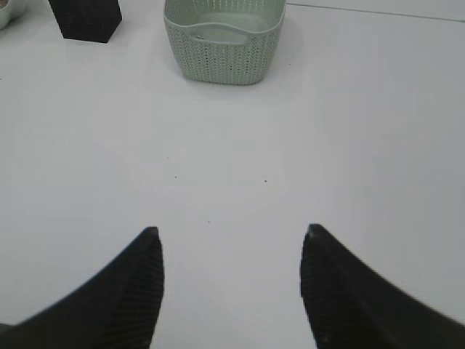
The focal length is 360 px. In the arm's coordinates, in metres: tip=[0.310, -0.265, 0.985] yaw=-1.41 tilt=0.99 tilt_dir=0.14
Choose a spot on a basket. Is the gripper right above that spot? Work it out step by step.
Basket: pixel (221, 51)
Going straight down, the gripper lands at: (218, 329)
Gap right in the image ≈ 0.002 m
Gap up in the image ≈ 0.308 m
Image right, in the arm's axes = (cos(yaw), sin(yaw)) = (cos(-1.41), sin(-1.41)) = (0.160, -0.987)
Image up, in the arm's axes = (-sin(yaw), cos(yaw)) = (0.987, 0.160)
Move = gap right × image right + gap up × image up = 0.002 × (0.160, -0.987) + 0.308 × (0.987, 0.160) = (0.304, 0.047) m
Target = tip + move = (0.310, -0.265) + (0.304, 0.047) = (0.614, -0.218) m
Length of the move = √(0.304² + 0.047²) = 0.308 m
Lined up (within 0.02 m)? 0.308 ≥ 0.02, so no
